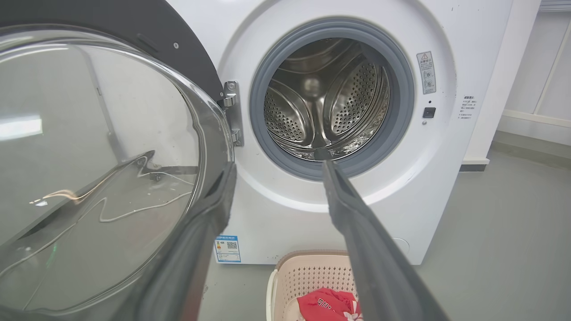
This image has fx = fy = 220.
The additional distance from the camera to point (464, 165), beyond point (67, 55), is 0.919 metres.
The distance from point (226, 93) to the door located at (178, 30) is 0.162 metres.
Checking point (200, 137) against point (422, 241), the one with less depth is point (200, 137).
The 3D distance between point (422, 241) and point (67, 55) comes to 0.771 metres.
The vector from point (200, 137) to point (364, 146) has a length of 0.380 metres.
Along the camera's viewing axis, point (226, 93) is 0.450 metres out.
